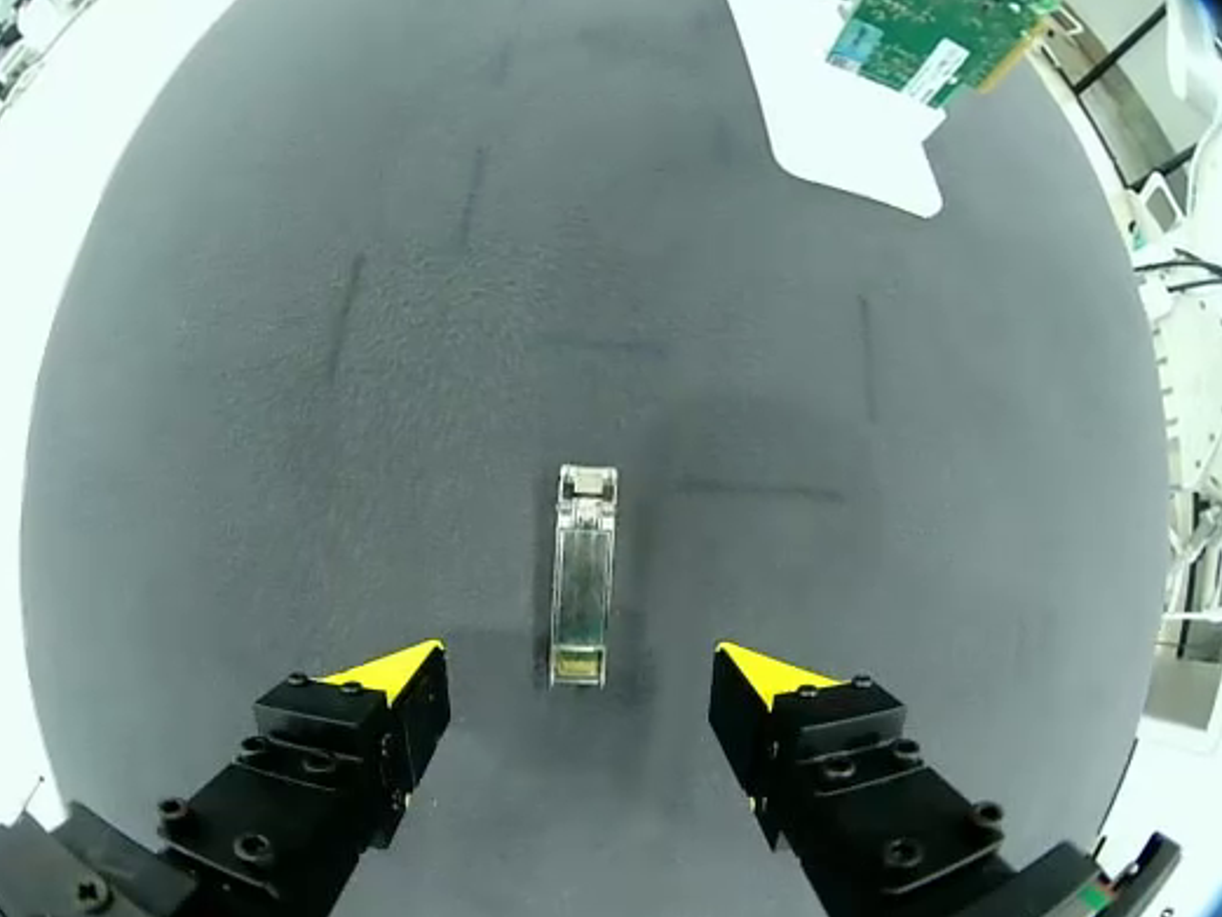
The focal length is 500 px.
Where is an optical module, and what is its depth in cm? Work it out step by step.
Location: (582, 575)
Edge pixels: (551, 575), (612, 578)
Size in pixels = √((612 - 551)² + (578 - 575)²) = 61 px
Real size ≈ 1.6 cm
Depth = focal length · real size / size in pixels = 500 · 1.6 / 61 = 13.1 cm
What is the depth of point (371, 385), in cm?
12.9
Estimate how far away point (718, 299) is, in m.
0.140
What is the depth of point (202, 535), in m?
0.118
